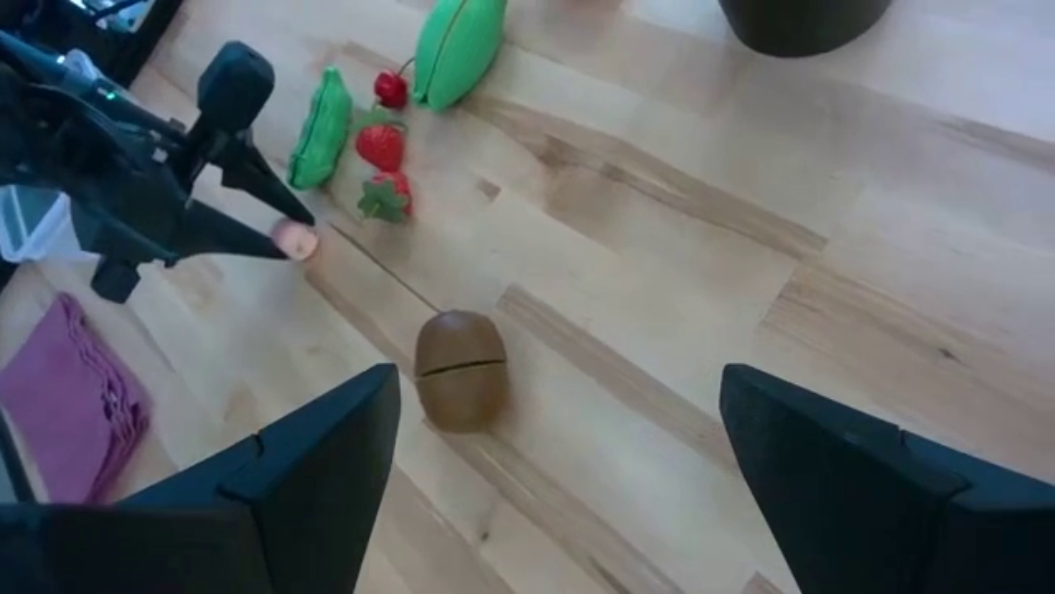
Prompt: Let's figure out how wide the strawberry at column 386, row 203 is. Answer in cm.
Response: 3.0

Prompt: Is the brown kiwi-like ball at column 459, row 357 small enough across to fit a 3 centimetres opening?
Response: No.

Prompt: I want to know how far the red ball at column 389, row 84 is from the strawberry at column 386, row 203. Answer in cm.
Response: 9.9

